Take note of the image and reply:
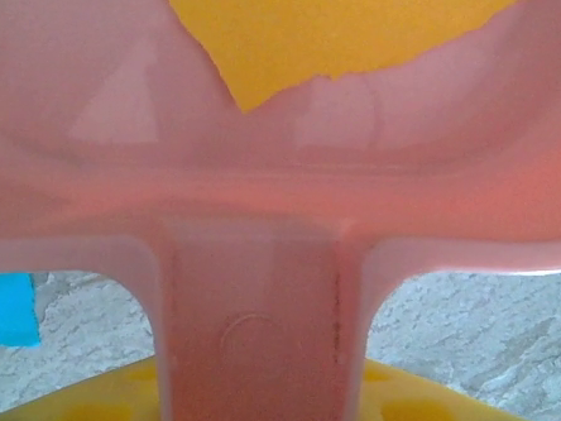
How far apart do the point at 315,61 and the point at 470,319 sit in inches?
4.35

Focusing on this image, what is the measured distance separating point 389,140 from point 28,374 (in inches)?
5.46

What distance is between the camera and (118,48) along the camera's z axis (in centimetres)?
8.6

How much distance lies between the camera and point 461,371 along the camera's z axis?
0.570ft

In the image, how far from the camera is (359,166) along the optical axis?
91 mm

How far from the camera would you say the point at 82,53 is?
8.5 cm

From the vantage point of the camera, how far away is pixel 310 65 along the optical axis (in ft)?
0.296

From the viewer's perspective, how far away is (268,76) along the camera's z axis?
9.0cm

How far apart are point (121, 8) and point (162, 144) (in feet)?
0.082

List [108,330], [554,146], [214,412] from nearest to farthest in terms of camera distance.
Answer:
[214,412] → [554,146] → [108,330]

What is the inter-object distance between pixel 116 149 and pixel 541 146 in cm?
7.3

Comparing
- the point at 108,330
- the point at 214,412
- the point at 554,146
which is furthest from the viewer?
the point at 108,330

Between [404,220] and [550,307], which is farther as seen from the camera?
[550,307]

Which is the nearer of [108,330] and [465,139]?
[465,139]

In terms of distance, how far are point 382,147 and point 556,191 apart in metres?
0.030

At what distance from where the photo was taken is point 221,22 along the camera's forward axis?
87 millimetres

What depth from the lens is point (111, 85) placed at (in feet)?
0.286

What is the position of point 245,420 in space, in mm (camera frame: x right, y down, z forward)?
(-4, 26, 61)

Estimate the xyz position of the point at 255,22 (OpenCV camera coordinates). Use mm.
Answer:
(-4, -34, 87)

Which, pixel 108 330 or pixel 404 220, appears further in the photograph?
pixel 108 330

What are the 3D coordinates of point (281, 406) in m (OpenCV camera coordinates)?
(0.000, 0.024, 0.061)

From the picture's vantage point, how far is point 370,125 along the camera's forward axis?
0.093m
